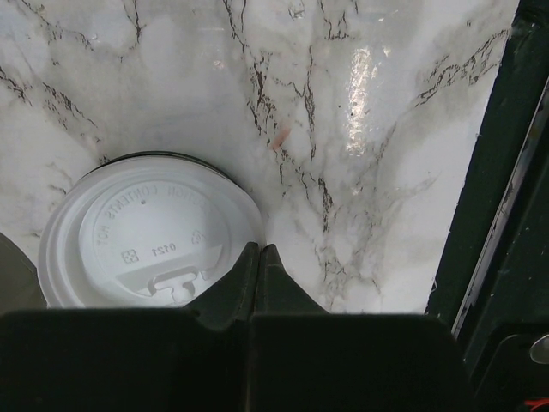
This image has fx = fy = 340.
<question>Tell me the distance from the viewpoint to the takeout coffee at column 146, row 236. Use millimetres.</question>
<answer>152 mm.</answer>
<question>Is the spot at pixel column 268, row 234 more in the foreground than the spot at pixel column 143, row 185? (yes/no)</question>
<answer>No.</answer>
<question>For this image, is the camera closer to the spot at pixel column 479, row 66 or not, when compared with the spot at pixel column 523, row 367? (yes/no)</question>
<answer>Yes.</answer>
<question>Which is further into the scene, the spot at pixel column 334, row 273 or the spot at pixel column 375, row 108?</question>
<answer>The spot at pixel column 334, row 273.</answer>
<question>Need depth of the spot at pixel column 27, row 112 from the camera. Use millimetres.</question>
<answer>143 mm.</answer>
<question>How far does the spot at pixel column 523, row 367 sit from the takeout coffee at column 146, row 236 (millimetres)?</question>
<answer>257 mm.</answer>
